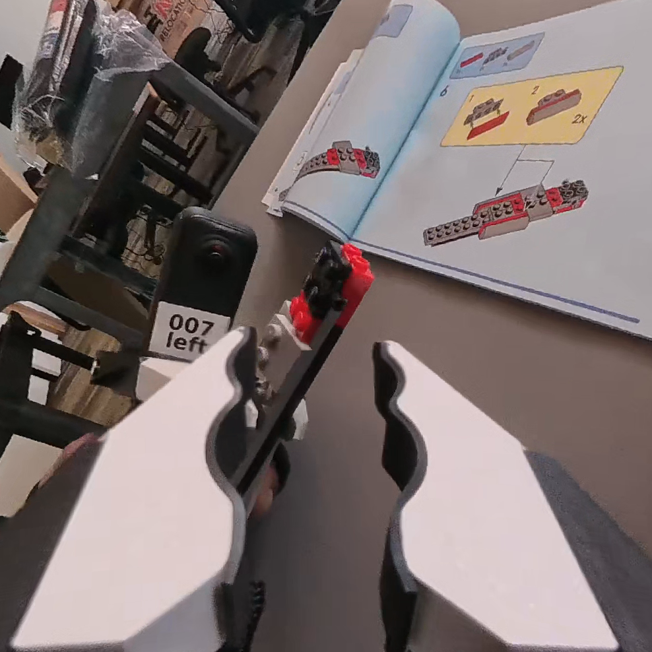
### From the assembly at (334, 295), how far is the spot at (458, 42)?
23.6 centimetres.

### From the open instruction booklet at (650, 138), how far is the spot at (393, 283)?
11.7 centimetres.

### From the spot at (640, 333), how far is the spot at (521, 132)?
12.0 centimetres.

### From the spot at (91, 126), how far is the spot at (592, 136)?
165.4 centimetres.

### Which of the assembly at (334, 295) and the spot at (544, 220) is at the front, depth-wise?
The assembly at (334, 295).

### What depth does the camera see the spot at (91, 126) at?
159.3 centimetres.

